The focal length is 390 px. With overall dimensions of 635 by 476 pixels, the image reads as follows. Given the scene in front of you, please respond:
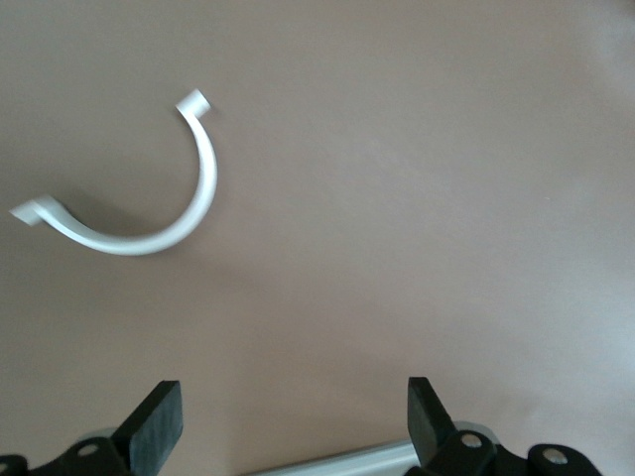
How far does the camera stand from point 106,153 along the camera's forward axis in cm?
35.7

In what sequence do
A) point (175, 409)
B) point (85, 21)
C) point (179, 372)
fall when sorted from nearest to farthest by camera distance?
point (175, 409) < point (85, 21) < point (179, 372)

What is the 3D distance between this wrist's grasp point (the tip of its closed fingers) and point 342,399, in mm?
334

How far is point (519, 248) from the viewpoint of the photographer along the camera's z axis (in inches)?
18.65

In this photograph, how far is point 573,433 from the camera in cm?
56.4

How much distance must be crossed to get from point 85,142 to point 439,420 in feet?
1.227

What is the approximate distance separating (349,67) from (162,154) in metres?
0.204

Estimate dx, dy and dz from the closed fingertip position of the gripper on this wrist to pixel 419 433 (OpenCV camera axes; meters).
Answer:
(0.044, 0.004, -0.033)

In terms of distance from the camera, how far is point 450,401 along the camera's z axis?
504mm

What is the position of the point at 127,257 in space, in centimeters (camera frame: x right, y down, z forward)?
(-19.2, 1.5, 38.1)

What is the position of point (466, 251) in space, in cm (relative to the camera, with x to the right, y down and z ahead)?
(17.5, 1.1, 45.9)

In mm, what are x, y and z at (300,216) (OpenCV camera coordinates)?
(-22, -27, 408)

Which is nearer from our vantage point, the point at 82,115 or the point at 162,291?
the point at 82,115

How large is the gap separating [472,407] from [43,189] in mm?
558

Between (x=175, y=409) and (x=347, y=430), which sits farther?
(x=347, y=430)

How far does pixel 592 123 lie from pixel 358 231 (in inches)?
12.37

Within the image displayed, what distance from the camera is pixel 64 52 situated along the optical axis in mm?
332

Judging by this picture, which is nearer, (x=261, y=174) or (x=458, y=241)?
(x=261, y=174)

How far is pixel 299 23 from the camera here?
36.7 cm

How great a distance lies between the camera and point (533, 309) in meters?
0.499

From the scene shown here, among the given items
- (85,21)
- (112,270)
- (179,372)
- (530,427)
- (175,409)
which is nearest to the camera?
(175,409)

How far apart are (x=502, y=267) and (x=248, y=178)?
0.325 meters

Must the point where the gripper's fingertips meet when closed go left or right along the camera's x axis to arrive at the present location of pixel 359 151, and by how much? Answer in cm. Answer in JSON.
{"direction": "right", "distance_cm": 5.2}

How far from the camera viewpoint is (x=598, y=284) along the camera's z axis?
1.680 ft

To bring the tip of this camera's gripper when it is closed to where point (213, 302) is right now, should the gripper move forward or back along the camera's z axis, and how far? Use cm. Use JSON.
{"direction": "forward", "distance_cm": 24.5}

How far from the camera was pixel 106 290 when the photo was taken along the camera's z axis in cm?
38.4

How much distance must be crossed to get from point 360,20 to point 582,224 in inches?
14.58
